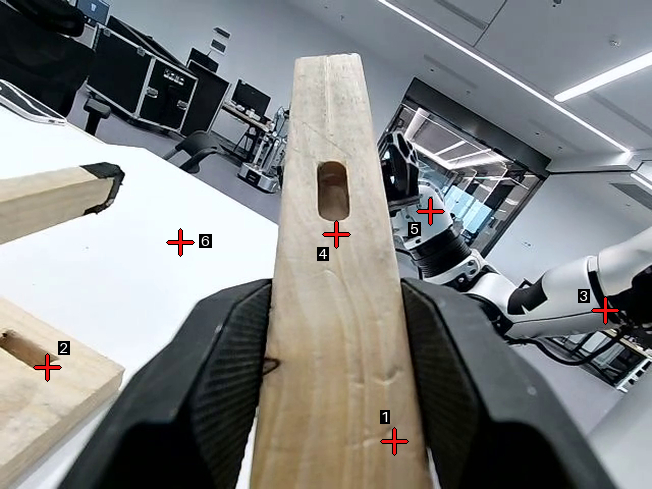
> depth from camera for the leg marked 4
9.9 centimetres
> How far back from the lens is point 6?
44.9 centimetres
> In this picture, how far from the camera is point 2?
18.7 centimetres
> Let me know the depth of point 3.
29.0 centimetres
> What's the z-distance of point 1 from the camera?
7.0 centimetres
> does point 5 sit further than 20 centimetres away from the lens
yes
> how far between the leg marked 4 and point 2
20.9 centimetres
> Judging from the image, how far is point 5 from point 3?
19.0 centimetres
